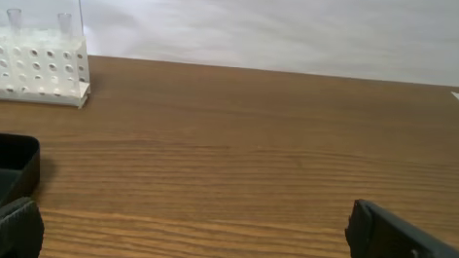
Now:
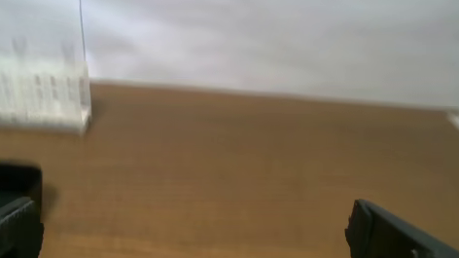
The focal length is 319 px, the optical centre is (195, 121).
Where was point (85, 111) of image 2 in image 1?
[83, 85]
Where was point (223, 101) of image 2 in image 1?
[224, 78]
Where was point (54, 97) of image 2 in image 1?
[52, 71]
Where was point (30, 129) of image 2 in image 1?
[28, 104]
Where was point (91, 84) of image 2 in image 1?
[90, 58]
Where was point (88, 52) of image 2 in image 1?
[87, 25]
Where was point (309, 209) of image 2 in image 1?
[311, 186]
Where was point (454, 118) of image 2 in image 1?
[458, 96]
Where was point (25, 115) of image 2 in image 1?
[22, 89]
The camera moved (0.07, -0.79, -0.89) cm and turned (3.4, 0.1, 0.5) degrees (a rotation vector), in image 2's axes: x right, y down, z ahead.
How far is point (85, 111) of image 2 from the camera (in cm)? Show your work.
Same point in image 1: (83, 85)
Lens distortion: small
Without the rotation = (83, 85) rotated by (-3.4, -0.1, -0.5) degrees = (83, 105)
Disparity in y = 105 - 111 = -6 px, too small to triangulate
Estimated depth ~ 47.0 cm
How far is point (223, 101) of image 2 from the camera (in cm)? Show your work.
Same point in image 1: (224, 78)
Lens distortion: small
Without the rotation = (224, 78) rotated by (-3.4, -0.1, -0.5) degrees = (223, 97)
Disparity in y = 97 - 101 = -4 px, too small to triangulate
Estimated depth ~ 59.8 cm
